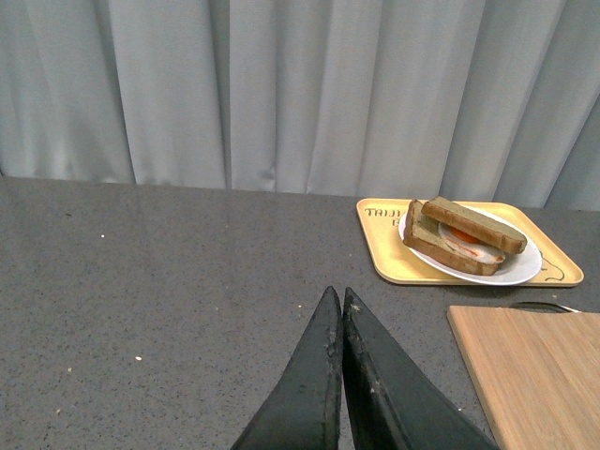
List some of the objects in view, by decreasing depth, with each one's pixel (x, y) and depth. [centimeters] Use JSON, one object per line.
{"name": "yellow tray", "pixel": [379, 218], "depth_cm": 66.3}
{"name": "gray curtain", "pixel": [455, 99], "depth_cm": 61.6}
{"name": "sandwich", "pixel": [457, 236], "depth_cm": 53.9}
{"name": "white plate", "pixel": [517, 269], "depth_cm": 51.9}
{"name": "wooden cutting board", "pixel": [535, 376], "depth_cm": 38.3}

